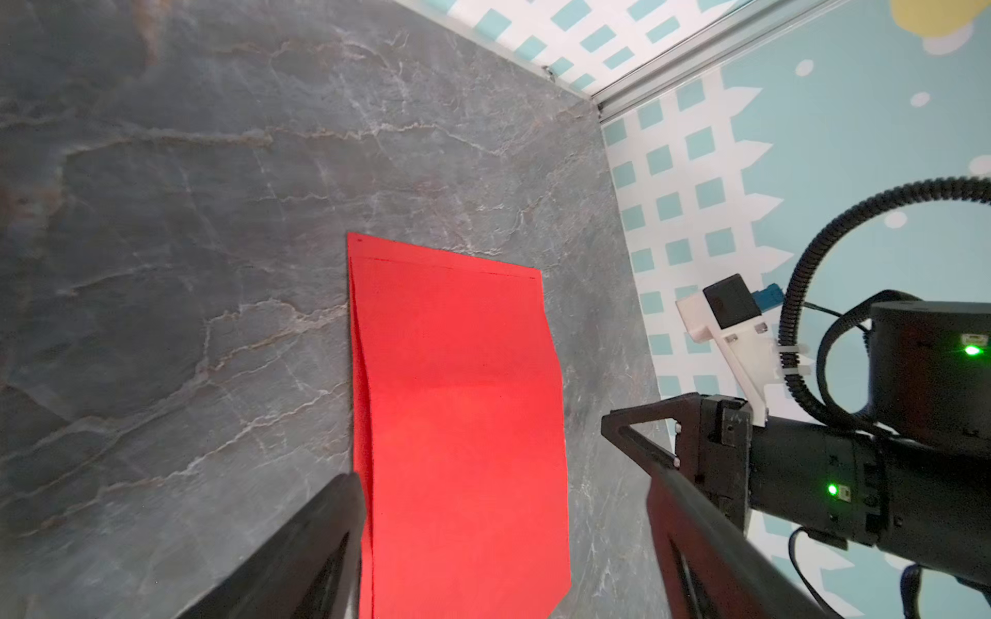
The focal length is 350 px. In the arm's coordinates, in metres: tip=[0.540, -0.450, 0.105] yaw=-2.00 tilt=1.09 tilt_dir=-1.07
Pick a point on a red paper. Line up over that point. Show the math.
Red paper: pixel (459, 418)
Going straight down, the gripper lands at: (354, 471)
Error right in the image ≈ 0.057 m
Error up in the image ≈ 0.022 m
Image right, in the arm's axes = (cos(yaw), sin(yaw)) = (cos(-2.00), sin(-2.00)) = (-0.416, -0.909)
Image up, in the arm's axes = (-sin(yaw), cos(yaw)) = (0.909, -0.416)
Move = error right × image right + error up × image up = 0.057 × (-0.416, -0.909) + 0.022 × (0.909, -0.416) = (-0.004, -0.061) m
Target = tip + move = (0.540, -0.450) + (-0.004, -0.061) = (0.536, -0.511) m
Length of the move = √((-0.004)² + (-0.061)²) = 0.061 m
Already lined up (within 0.02 m)? 0.061 ≥ 0.02, so no
